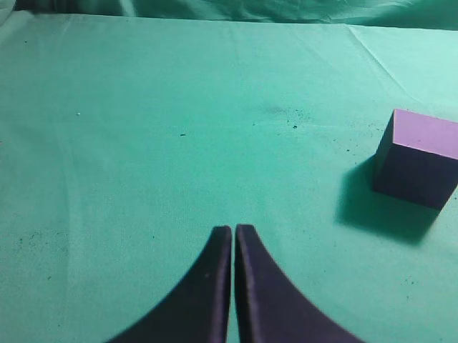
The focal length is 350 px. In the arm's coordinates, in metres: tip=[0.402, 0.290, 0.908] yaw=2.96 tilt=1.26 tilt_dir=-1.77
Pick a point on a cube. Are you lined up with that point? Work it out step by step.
Cube: pixel (416, 158)
Going straight down, the gripper lands: below the image
Error right in the image ≈ 0.161 m
Error up in the image ≈ 0.164 m
Image right, in the arm's axes = (cos(yaw), sin(yaw)) = (cos(2.96), sin(2.96)) = (-0.984, 0.181)
Image up, in the arm's axes = (-sin(yaw), cos(yaw)) = (-0.181, -0.984)
Move = error right × image right + error up × image up = 0.161 × (-0.984, 0.181) + 0.164 × (-0.181, -0.984) = (-0.188, -0.132) m
Goal = tip + move = (0.402, 0.290) + (-0.188, -0.132) = (0.214, 0.158) m
Length of the move = √((-0.188)² + (-0.132)²) = 0.230 m
Lined up (within 0.02 m)? 0.230 ≥ 0.02, so no
